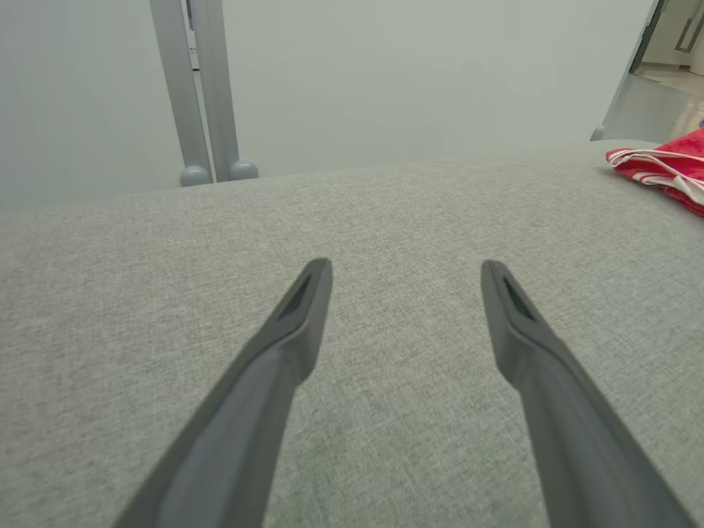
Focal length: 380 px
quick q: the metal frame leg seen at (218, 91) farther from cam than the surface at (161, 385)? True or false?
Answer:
true
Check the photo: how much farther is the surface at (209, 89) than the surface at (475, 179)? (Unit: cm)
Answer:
~21.3 centimeters
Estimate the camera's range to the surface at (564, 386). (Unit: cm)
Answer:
~6.2 centimeters
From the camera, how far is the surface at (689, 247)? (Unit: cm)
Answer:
~23.7 centimeters
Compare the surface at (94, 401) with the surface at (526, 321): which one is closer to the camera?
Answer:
the surface at (526, 321)
